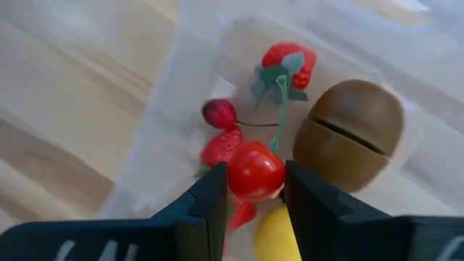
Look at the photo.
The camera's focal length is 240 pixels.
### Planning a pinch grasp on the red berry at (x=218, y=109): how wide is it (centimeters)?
2.4 cm

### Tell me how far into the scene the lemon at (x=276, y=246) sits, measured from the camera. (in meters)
Roughly 0.146 m from the viewpoint.

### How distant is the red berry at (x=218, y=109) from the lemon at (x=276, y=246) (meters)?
Approximately 0.096 m.

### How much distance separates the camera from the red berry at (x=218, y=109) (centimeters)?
That's 16.3 cm.

